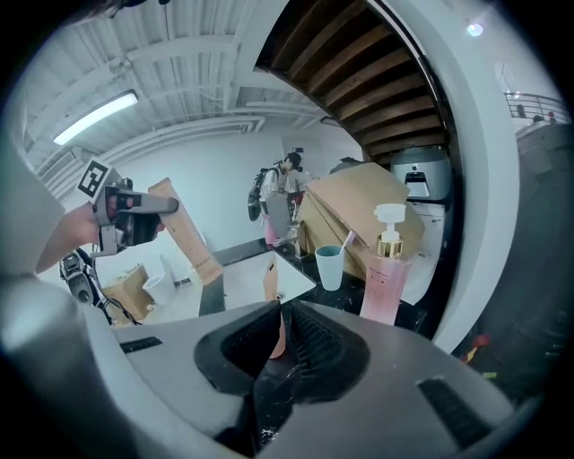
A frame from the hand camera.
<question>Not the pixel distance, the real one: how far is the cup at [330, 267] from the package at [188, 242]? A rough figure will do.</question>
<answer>13 inches</answer>
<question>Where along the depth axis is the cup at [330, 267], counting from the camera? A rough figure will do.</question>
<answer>14 inches</answer>
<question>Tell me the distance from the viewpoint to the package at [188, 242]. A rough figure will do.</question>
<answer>8 inches</answer>
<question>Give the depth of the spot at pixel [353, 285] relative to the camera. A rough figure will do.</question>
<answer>15 inches</answer>
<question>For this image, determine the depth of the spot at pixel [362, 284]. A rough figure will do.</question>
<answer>15 inches</answer>
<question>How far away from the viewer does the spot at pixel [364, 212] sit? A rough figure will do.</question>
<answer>15 inches</answer>
